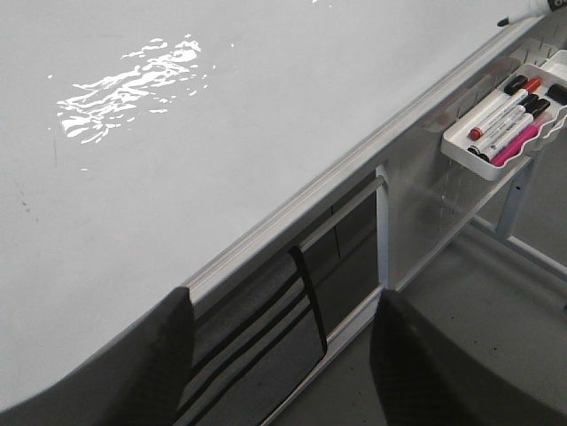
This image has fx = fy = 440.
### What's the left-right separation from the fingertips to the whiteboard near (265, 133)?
From here, 1.1 centimeters left.

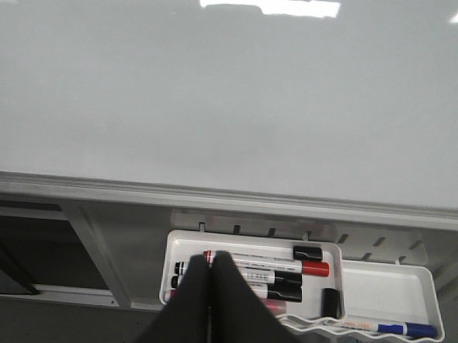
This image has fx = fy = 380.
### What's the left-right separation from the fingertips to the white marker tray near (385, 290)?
From here, 21.1 centimeters right.

